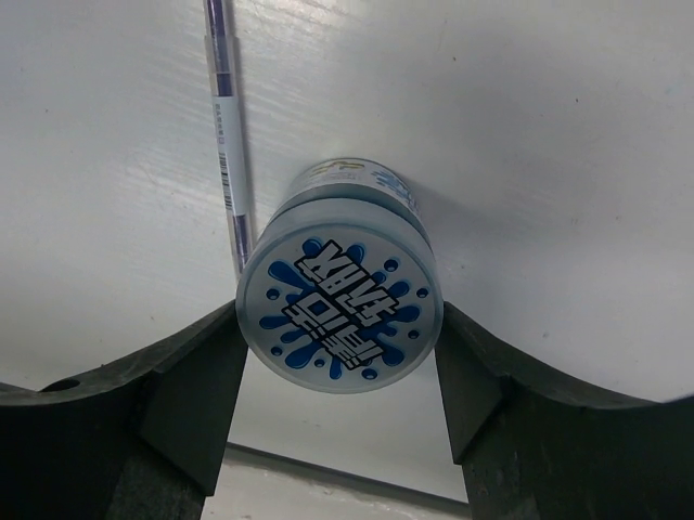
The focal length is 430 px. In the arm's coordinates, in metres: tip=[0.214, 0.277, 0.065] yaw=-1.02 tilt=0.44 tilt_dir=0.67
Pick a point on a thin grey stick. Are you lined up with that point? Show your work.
Thin grey stick: pixel (227, 163)
Going straight down, the gripper lands at: (339, 311)
Error right in the image ≈ -0.051 m
Error up in the image ≈ 0.042 m
Image right, in the arm's axes = (cos(yaw), sin(yaw)) = (cos(-1.02), sin(-1.02)) = (0.523, -0.852)
Image up, in the arm's axes = (-sin(yaw), cos(yaw)) = (0.852, 0.523)
Move = error right · image right + error up · image up = -0.051 · (0.523, -0.852) + 0.042 · (0.852, 0.523) = (0.009, 0.065) m
Target = tip + move = (0.214, 0.277) + (0.009, 0.065) = (0.223, 0.342) m
Length of the move = √(0.009² + 0.065²) = 0.066 m
Lined up (within 0.02 m)? 0.066 ≥ 0.02, so no
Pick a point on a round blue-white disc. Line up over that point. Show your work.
Round blue-white disc: pixel (338, 307)
Going straight down, the gripper lands at: (339, 311)
Error right in the image ≈ 0.001 m
Error up in the image ≈ 0.013 m
Image right, in the arm's axes = (cos(yaw), sin(yaw)) = (cos(-1.02), sin(-1.02)) = (0.523, -0.852)
Image up, in the arm's axes = (-sin(yaw), cos(yaw)) = (0.852, 0.523)
Move = error right · image right + error up · image up = 0.001 · (0.523, -0.852) + 0.013 · (0.852, 0.523) = (0.012, 0.006) m
Target = tip + move = (0.214, 0.277) + (0.012, 0.006) = (0.226, 0.283) m
Length of the move = √(0.012² + 0.006²) = 0.013 m
Lined up already (within 0.02 m)? 0.013 < 0.02, so yes
